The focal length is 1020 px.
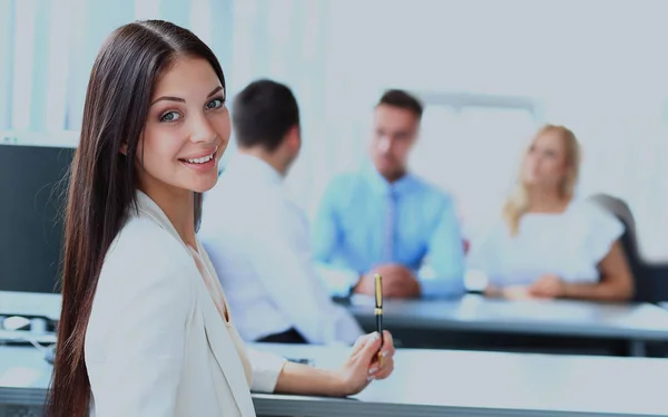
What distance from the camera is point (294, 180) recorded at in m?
6.00

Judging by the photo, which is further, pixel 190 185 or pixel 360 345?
pixel 360 345

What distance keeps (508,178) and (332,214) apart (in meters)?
2.05

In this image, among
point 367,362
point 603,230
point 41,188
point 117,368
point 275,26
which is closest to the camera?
point 117,368

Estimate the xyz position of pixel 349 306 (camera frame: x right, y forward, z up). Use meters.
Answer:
(0.06, 4.11, -0.39)

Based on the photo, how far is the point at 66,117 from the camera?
4.43 m

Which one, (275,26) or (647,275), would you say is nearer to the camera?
(647,275)

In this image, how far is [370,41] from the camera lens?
6.40m

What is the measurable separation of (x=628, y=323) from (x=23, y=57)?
8.95ft

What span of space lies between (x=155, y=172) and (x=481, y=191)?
5032 millimetres

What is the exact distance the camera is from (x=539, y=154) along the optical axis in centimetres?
475

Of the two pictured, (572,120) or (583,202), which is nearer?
(583,202)

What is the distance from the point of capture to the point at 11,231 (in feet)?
8.40

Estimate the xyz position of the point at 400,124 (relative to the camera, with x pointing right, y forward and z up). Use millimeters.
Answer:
(307, 4730, 389)

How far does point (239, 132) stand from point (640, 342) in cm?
178

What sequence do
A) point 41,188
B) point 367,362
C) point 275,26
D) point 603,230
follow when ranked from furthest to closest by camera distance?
point 275,26 > point 603,230 > point 41,188 > point 367,362

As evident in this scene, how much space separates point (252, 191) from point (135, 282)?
176cm

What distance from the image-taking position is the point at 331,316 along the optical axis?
3.25 metres

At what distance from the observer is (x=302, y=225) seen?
10.9 ft

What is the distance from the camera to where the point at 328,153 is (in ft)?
20.2

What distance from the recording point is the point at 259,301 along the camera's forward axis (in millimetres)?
3217

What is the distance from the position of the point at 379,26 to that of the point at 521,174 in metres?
2.00

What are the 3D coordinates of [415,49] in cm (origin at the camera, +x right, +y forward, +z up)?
(52, 650, 101)
